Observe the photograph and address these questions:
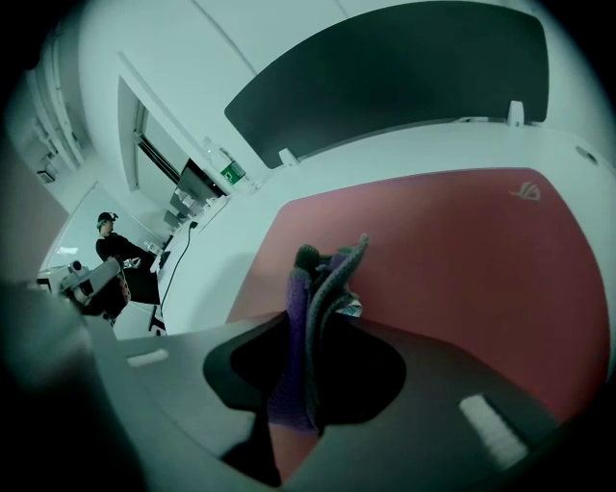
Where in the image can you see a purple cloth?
(312, 307)

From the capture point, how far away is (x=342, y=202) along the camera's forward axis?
0.199 metres

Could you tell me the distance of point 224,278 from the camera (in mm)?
243

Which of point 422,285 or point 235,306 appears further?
point 235,306

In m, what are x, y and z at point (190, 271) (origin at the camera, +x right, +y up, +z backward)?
(-0.370, -0.092, -0.376)

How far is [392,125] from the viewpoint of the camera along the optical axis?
0.238 meters

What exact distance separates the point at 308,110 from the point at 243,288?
38.9cm

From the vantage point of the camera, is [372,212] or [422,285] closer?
[422,285]

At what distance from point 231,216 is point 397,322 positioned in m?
0.487

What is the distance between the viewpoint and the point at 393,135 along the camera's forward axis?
249mm

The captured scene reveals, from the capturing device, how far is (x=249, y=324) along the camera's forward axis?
7.3cm

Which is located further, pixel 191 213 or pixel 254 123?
pixel 191 213

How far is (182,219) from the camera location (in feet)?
4.533

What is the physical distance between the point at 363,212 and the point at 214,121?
68.1cm

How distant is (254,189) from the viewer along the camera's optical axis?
1.444 feet

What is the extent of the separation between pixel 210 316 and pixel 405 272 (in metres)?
0.282

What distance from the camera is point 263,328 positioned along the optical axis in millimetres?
71

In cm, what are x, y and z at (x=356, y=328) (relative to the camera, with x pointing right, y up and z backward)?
(2.4, -4.4, -6.6)
